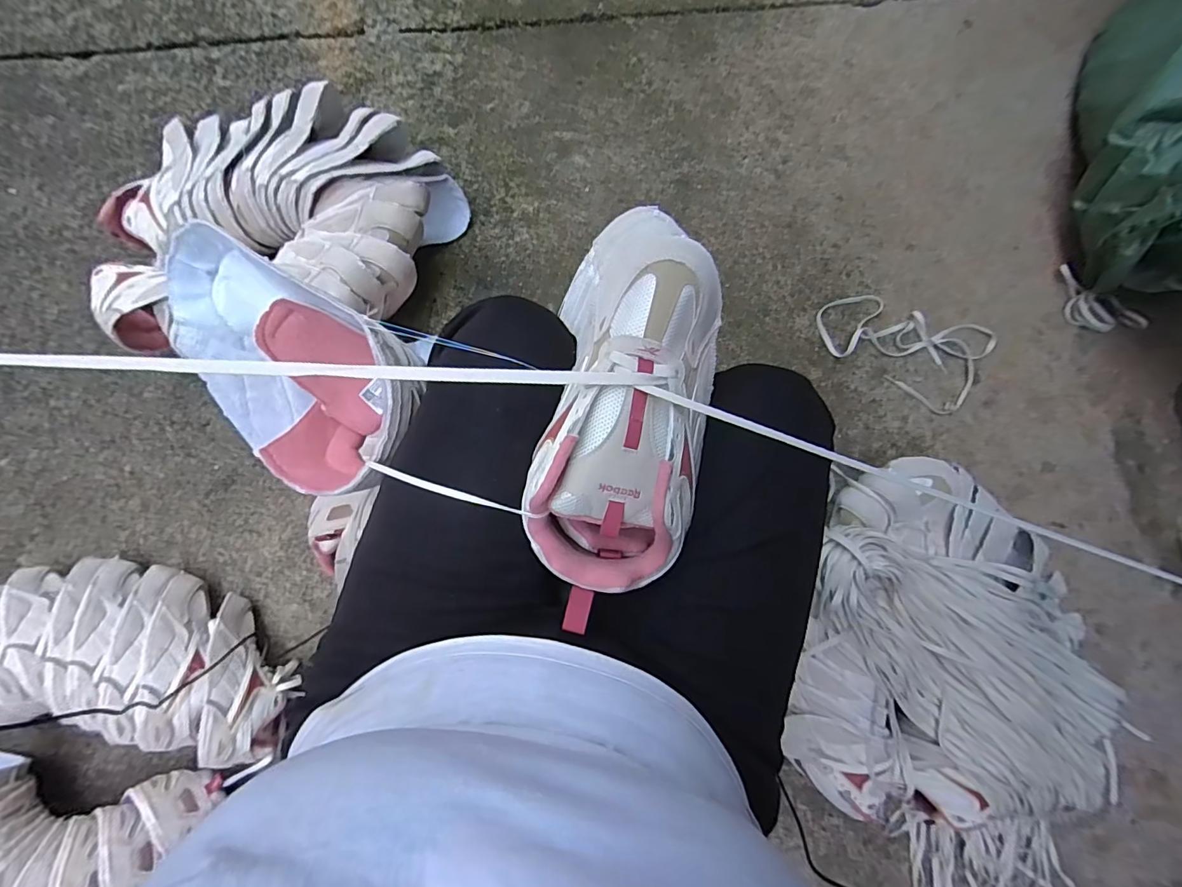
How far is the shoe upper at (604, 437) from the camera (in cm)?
34.1
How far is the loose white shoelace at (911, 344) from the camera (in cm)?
80.8
